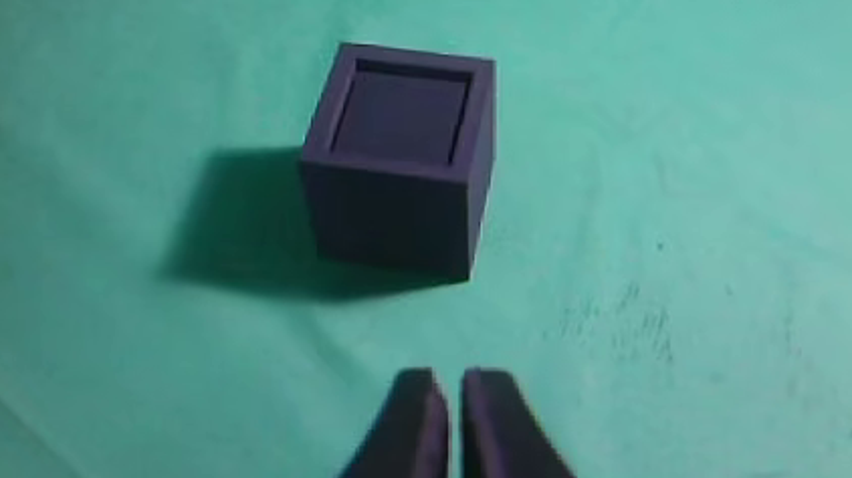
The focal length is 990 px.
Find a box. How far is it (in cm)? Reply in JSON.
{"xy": [402, 158], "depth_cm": 46.0}
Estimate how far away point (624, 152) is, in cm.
56.8
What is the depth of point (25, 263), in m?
0.526
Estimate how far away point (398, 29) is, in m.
0.641
